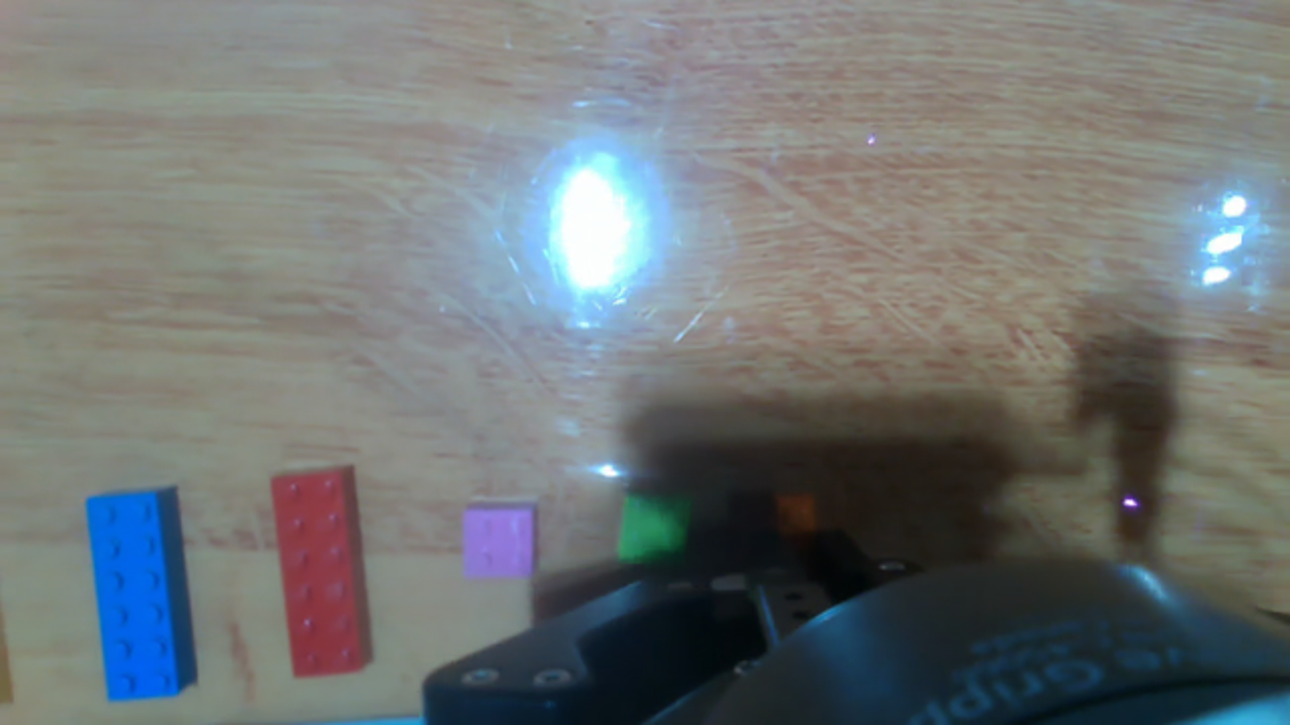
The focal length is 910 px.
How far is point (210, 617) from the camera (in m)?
0.22
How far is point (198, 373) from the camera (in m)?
0.22
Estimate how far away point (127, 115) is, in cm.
21.5
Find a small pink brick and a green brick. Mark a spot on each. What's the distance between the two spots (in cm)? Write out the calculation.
Small pink brick: at (494, 524), depth ≈ 21.5 cm
Green brick: at (656, 514), depth ≈ 22.0 cm
Difference across the image ≈ 3.8 cm
Depth difference = 22.0 - 21.5 = 0.5 cm
Total distance = sqrt(difference across the image^2 + depth difference^2) = sqrt(3.8^2 + 0.5^2) = 3.8 cm
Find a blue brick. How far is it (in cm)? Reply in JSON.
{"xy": [136, 536], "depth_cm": 21.0}
